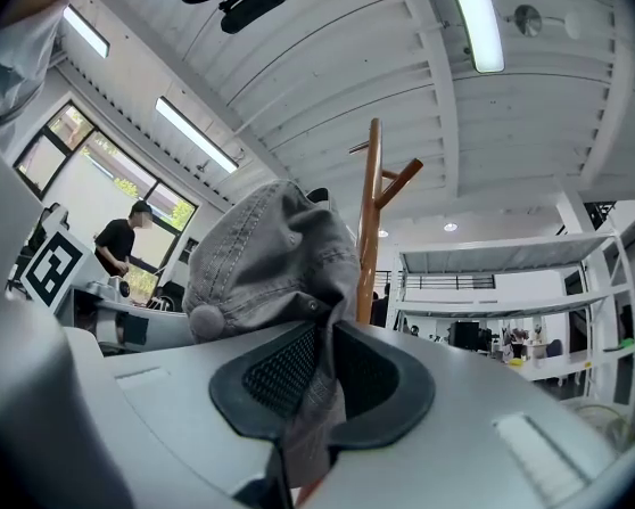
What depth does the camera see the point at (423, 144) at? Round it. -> 132 centimetres
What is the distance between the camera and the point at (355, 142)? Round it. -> 155 centimetres
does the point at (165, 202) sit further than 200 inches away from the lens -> No
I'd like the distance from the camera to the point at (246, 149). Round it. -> 176 centimetres
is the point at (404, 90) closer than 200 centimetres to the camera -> Yes
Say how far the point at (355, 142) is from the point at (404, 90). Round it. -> 70 centimetres
